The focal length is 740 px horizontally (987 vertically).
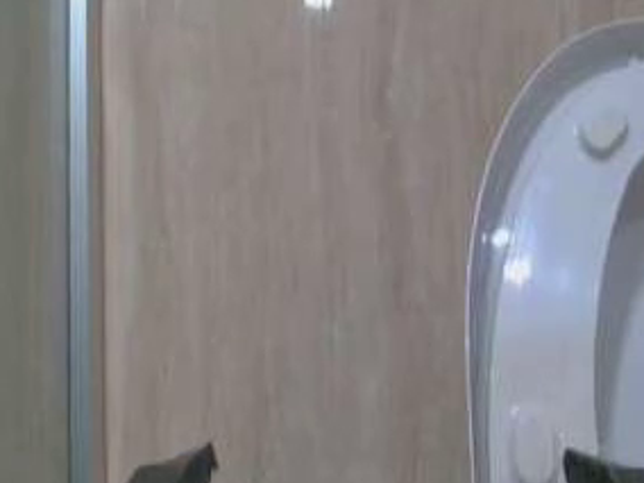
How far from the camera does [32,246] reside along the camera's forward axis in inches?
32.16

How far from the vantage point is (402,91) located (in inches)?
35.68

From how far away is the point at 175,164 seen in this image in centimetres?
91.1

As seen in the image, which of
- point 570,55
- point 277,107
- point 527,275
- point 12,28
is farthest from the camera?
point 277,107

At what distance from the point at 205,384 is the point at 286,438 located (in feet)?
0.350

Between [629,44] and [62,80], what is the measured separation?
2.072 feet

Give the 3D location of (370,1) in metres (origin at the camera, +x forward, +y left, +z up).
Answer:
(0.924, -0.059, 0.226)

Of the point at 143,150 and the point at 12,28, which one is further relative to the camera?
the point at 143,150

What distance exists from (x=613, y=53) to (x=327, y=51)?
36.8 centimetres

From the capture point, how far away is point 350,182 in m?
0.894

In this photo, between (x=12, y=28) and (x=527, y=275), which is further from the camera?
(x=12, y=28)

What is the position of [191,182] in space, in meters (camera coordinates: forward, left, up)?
(0.906, 0.160, 0.053)

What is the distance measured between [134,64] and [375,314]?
38.1 cm

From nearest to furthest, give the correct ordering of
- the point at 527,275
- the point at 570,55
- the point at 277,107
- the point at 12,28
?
the point at 527,275, the point at 570,55, the point at 12,28, the point at 277,107

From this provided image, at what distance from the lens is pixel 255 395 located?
2.823ft

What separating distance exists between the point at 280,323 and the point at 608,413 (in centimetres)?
39.8

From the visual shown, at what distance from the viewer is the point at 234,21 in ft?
3.063

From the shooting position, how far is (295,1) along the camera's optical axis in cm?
93.2

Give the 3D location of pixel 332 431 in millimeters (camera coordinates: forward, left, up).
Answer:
(848, -10, -164)

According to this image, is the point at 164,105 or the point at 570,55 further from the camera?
the point at 164,105

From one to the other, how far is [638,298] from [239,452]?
457 mm

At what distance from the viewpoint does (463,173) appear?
0.888 metres

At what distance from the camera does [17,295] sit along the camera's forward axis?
2.534 feet
